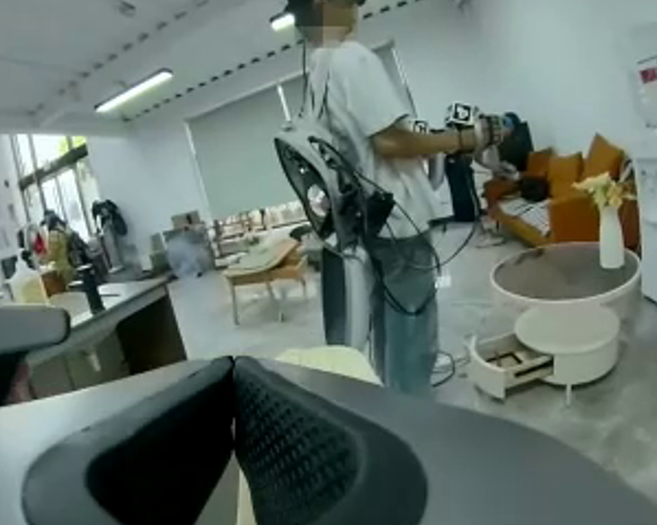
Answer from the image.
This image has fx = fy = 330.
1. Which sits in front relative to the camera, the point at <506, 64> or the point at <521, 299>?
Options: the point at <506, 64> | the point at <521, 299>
the point at <521, 299>
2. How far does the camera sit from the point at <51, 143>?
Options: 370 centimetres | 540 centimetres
370 centimetres
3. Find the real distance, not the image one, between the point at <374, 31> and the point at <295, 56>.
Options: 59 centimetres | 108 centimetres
108 centimetres
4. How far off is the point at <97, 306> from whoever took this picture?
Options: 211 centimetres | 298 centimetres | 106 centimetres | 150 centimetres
106 centimetres
